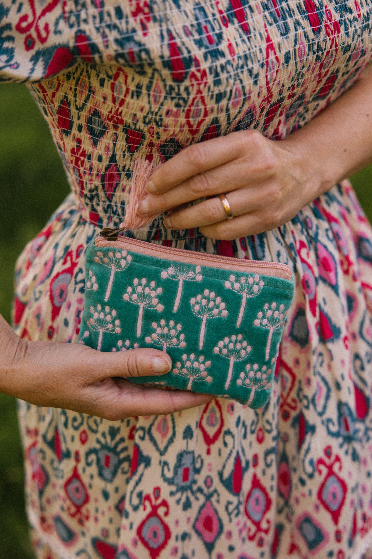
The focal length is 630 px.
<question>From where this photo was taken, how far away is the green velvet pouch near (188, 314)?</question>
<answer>43.4 centimetres.</answer>
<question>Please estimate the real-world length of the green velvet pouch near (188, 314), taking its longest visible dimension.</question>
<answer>14.2 centimetres.</answer>
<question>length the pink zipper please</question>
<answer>13.5 centimetres.</answer>
